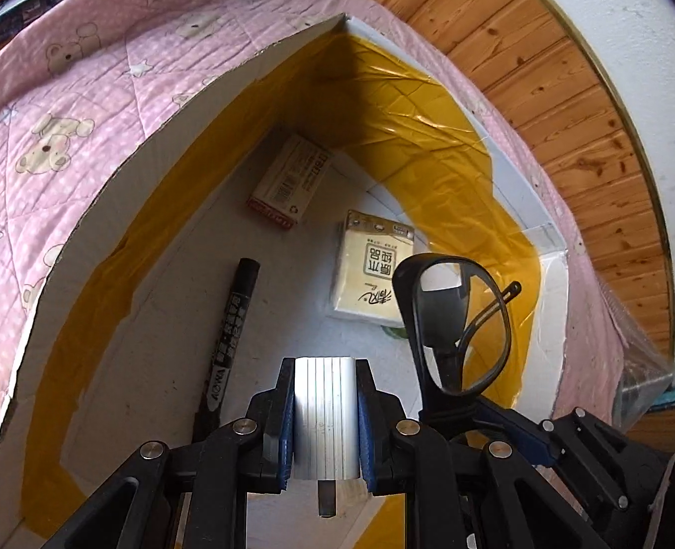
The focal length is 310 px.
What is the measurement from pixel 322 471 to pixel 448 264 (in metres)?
0.102

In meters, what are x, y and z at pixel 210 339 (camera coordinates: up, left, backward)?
(-0.040, 0.078, -0.174)

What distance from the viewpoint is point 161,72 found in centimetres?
18.7

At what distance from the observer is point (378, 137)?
0.194m

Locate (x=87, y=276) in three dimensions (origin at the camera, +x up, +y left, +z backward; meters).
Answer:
(0.000, 0.082, -0.076)

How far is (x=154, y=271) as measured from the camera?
6.07 inches

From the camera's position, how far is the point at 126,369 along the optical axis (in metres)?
0.145

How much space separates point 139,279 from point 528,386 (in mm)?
235

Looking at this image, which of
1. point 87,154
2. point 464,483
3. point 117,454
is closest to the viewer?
point 464,483

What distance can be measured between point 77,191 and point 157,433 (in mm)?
169

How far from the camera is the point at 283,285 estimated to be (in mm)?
203

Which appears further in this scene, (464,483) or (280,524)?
(280,524)

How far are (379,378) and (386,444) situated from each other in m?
0.157

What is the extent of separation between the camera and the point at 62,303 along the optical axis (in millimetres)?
65

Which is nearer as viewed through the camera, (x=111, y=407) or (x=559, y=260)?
(x=111, y=407)

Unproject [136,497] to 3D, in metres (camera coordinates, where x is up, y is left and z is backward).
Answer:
(-0.049, 0.044, -0.044)

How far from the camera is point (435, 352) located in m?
0.124

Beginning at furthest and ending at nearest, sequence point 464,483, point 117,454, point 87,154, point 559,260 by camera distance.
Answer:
1. point 559,260
2. point 87,154
3. point 117,454
4. point 464,483

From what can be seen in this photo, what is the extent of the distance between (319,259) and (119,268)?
0.141 metres

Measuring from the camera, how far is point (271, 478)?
0.061 meters

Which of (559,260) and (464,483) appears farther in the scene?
(559,260)

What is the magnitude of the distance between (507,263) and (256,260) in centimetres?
20.0

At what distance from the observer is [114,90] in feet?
0.542
